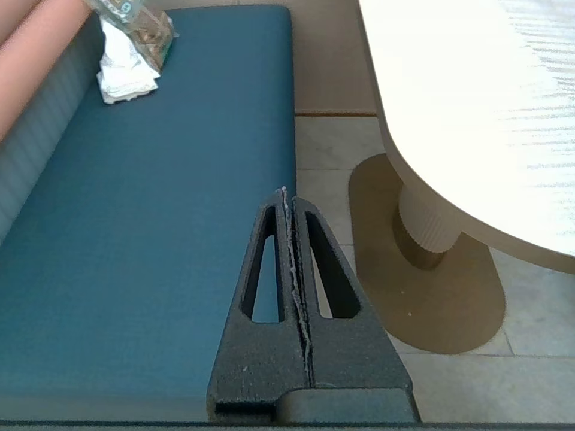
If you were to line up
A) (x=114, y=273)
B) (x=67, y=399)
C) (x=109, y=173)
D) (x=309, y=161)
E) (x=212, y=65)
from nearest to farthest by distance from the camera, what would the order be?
(x=67, y=399), (x=114, y=273), (x=109, y=173), (x=212, y=65), (x=309, y=161)

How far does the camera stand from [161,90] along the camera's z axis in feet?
3.057

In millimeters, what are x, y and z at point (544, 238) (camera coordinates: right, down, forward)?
(189, 17, 307)

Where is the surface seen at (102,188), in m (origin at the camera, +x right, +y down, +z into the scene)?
(-0.353, -0.052, 0.716)

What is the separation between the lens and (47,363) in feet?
1.659

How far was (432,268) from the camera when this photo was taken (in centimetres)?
116.5

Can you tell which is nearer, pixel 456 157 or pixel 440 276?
pixel 456 157

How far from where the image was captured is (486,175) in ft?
1.139

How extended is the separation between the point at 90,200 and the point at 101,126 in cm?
23.0

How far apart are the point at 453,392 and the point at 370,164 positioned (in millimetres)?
790

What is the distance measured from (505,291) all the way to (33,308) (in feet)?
3.809

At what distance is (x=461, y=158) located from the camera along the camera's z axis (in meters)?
0.359

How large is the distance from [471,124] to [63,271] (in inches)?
23.58

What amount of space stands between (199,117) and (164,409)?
597 millimetres

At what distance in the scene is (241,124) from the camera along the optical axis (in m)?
0.844

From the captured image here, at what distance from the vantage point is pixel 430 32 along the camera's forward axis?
507 mm

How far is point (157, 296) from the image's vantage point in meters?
0.572

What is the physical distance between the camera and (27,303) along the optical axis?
559 mm

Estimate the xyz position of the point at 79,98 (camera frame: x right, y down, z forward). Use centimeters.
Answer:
(-49.5, -28.0, 89.2)

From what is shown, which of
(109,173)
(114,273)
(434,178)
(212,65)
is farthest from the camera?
(212,65)

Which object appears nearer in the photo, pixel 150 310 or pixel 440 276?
pixel 150 310

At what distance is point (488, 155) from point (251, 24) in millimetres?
981

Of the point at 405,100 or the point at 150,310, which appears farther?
the point at 150,310
